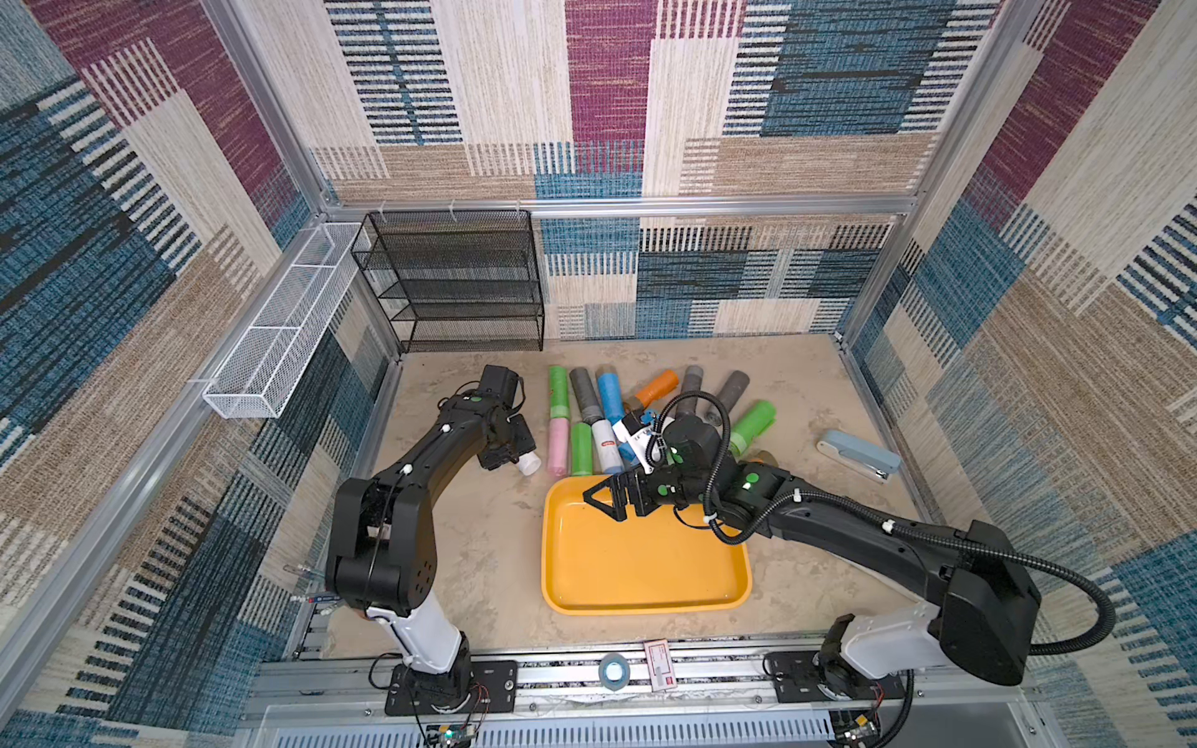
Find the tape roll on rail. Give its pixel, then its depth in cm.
(605, 661), 76.6 cm
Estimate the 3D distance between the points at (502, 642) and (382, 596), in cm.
39.5
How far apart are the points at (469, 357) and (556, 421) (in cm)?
32.2
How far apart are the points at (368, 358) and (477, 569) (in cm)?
59.8
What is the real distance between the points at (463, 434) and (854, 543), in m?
0.472
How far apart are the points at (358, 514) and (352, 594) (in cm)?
8.1
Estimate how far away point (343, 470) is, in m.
1.034
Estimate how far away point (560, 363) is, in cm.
119.4
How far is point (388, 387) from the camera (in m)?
1.208
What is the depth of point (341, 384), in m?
1.026
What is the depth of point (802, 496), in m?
0.538
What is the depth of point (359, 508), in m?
0.477
